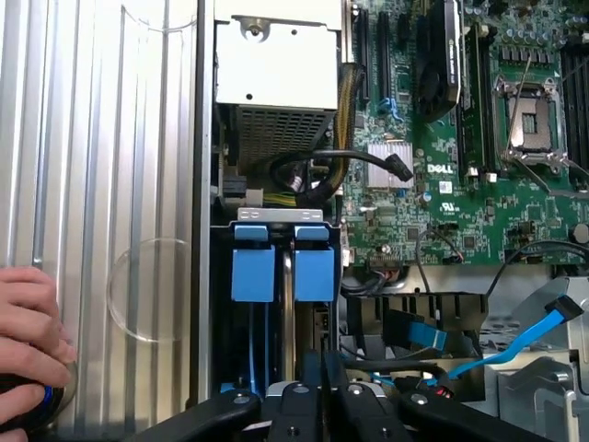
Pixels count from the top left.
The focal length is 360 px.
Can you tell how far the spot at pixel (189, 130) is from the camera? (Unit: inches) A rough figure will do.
14
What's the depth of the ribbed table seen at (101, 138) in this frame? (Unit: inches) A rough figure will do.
13
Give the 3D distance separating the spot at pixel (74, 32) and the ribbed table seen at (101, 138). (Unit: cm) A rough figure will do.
11
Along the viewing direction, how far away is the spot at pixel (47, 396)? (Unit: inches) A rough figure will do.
11
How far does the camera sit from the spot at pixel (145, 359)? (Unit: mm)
323
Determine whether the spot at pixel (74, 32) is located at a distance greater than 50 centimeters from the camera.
No.
